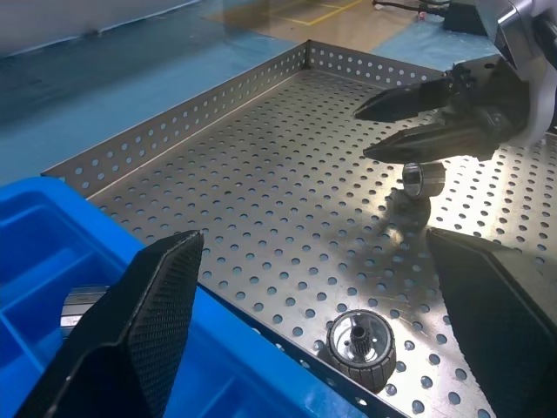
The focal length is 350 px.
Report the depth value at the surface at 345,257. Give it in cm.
25.5 centimeters from the camera.

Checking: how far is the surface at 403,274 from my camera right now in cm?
The depth is 24.3 centimeters.

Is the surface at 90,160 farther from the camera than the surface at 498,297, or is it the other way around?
The surface at 90,160 sits farther back.

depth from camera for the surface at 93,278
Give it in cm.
It's 21.1 centimeters away.

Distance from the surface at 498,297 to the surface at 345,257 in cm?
They're about 18.5 centimeters apart.

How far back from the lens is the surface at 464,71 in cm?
23.1 centimeters, roughly.

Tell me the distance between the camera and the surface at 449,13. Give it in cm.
About 68.5 centimeters.

